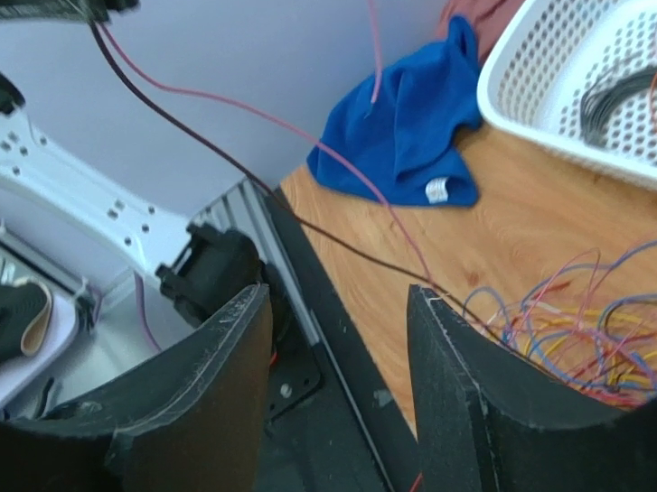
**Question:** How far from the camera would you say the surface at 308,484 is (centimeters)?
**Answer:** 48.3

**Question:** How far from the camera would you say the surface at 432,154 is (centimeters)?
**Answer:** 63.4

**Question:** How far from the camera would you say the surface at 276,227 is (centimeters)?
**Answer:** 75.3

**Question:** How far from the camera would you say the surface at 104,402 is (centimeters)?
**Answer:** 7.5

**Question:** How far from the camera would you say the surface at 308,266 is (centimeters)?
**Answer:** 66.7

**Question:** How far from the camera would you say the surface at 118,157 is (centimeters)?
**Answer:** 77.9

